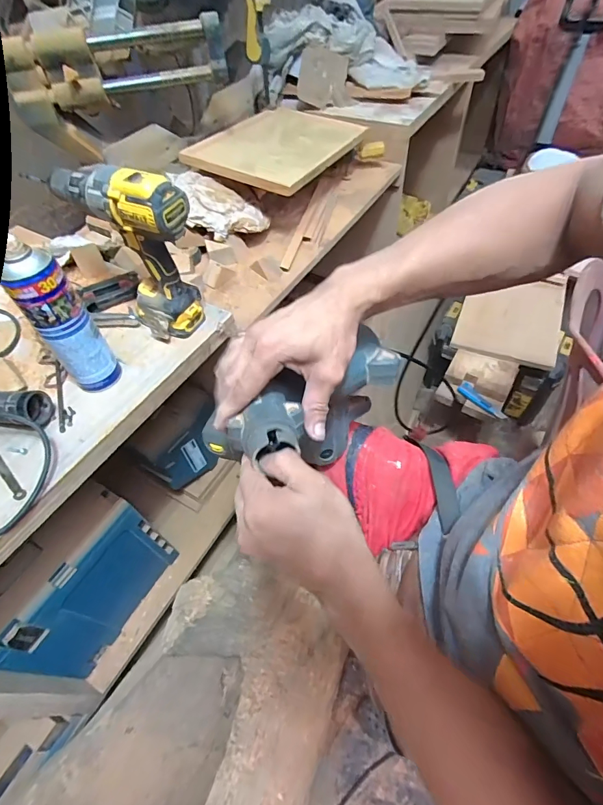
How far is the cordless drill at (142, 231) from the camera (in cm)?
58.1
